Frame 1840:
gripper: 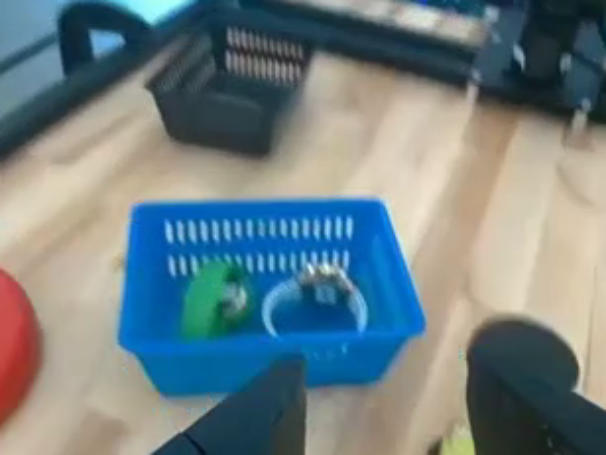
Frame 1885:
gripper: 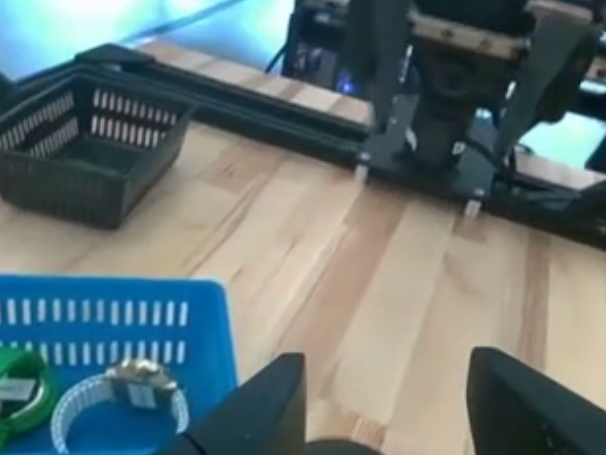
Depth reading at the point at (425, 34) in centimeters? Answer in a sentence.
That's 32.9 cm.
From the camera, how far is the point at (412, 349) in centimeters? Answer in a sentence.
It's 40.6 cm away.
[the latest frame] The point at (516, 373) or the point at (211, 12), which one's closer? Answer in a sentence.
The point at (516, 373) is closer.
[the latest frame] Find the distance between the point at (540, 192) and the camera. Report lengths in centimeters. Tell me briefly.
About 59.7 cm from the camera.
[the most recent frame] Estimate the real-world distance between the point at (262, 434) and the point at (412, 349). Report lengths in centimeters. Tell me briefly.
Somewhere around 34.7 cm.
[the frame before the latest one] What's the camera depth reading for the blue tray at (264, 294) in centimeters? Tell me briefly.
40.9 cm.
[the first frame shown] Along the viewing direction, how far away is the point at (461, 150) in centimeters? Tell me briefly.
56.3 cm from the camera.
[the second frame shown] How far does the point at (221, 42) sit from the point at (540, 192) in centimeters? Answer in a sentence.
It comes to 308.3 cm.
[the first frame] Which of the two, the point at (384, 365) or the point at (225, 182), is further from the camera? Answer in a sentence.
The point at (225, 182) is the farther one.
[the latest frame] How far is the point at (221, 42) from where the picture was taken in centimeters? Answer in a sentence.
Its depth is about 345.9 cm.
